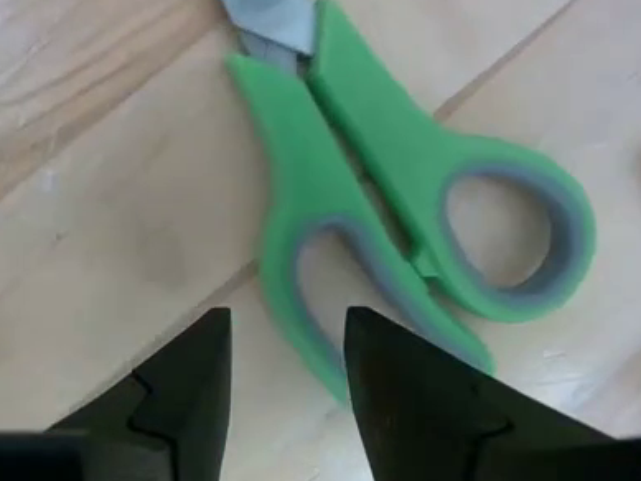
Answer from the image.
Operator: Depth to point x=597, y=198, please.
Robot: 15 cm
Operator: how far apart point x=455, y=78 and point x=388, y=7
Robot: 2 cm
Operator: how far away is the green-handled scissors seen at x=406, y=221 from the camera in this shot
Robot: 12 cm
